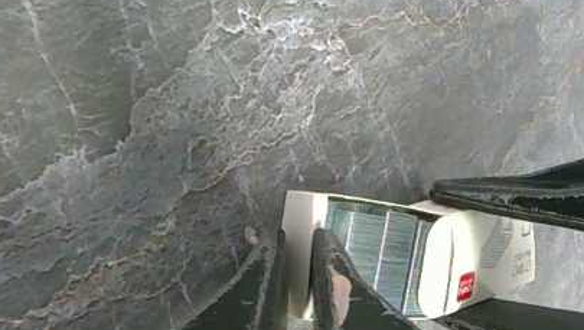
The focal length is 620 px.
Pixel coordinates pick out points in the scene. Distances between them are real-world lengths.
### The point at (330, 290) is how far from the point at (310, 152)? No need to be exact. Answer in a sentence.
In the real scene, the point at (310, 152) and the point at (330, 290) are separated by 6 centimeters, point to point.

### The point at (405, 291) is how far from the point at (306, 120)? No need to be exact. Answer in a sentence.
In the real scene, the point at (306, 120) and the point at (405, 291) are separated by 5 centimeters, point to point.

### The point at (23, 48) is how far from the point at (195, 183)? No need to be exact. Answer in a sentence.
In the real scene, the point at (195, 183) and the point at (23, 48) are separated by 4 centimeters, point to point.

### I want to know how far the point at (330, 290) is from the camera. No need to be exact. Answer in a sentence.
The camera sees the point at (330, 290) at a depth of 10 centimeters.

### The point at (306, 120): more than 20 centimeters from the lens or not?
no

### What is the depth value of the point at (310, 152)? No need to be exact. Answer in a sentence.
From the lens, the point at (310, 152) is about 16 centimeters away.

